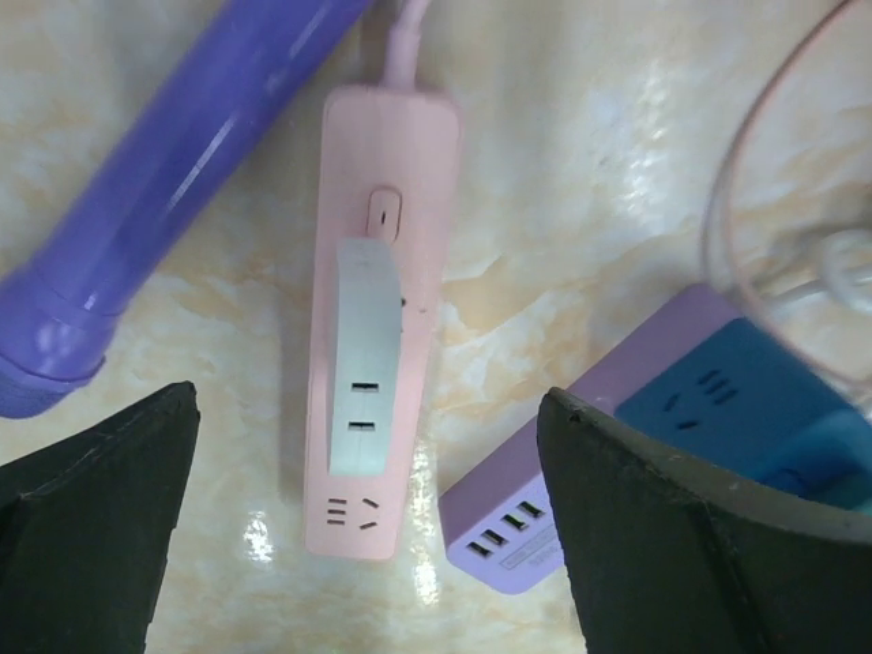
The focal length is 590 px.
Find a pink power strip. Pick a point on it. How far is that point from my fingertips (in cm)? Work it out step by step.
Where the fingertips would meet: pixel (361, 403), depth ~ 14.9 cm
Pink power strip: pixel (387, 150), depth ~ 18.3 cm
Forward = object depth - fingertip depth = 18.3 - 14.9 = 3.4 cm
Right of the fingertips ~ 0.8 cm
Down from the fingertips ~ -7.4 cm
Total distance = sqrt(forward**2 + right**2 + down**2) = sqrt(3.4**2 + 0.8**2 + (-7.4)**2) = 8.2 cm
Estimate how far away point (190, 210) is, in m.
0.191
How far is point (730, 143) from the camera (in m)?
0.206
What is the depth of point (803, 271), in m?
0.228
